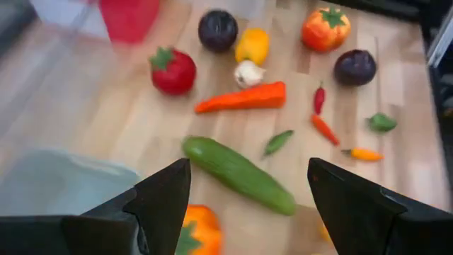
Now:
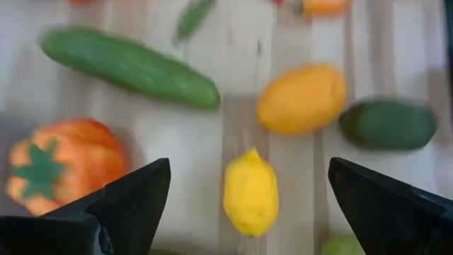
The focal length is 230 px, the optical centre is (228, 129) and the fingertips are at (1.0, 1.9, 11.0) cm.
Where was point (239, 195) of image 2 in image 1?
out of view
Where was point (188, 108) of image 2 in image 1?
[267, 208]
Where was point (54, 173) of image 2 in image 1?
[192, 247]
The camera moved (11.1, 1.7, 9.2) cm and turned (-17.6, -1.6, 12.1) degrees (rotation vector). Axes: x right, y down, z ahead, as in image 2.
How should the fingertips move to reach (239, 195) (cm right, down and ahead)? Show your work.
Match in image 1: out of view, so can't triangulate
Estimated depth: about 16.8 cm
Right of the camera = (x - centre x) * depth / focal length = (239 - 228) * 16.8 / 230 = 0.8 cm
Down from the camera = (y - centre y) * depth / focal length = (195 - 129) * 16.8 / 230 = 4.8 cm
From the fingertips = (right, down, depth) - fingertips = (0.8, 4.8, 16.8) - (1.0, 1.9, 11.0) = (-0.2, 2.9, 5.8) cm
Between the fingers? no
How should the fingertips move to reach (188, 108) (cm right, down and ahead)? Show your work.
Match in image 1: (267, 208)
Lens distortion: small
Corrected for the turn = (267, 208) rotated by (17.6, 1.6, -12.1) degrees = (279, 125)
Parallax in x = 279 - 188 = 91 px
Pixels from centre = 279 - 228 = 51 px
Depth = (focal length * move right - pixels from centre * move ahead) / parallax = (230 * 11.1 - 51 * 9.2) / 91 = (2553 - 469.2) / 91 = 2083.8 / 91 = 22.9 cm
Right of the camera = (x - centre x) * depth / focal length = (188 - 228) * 22.9 / 230 = -4.0 cm
Down from the camera = (y - centre y) * depth / focal length = (108 - 129) * 22.9 / 230 = -2.1 cm
From the fingertips = (right, down, depth) - fingertips = (-4.0, -2.1, 22.9) - (1.0, 1.9, 11.0) = (-5.0, -4.0, 11.9) cm
Between the fingers? no
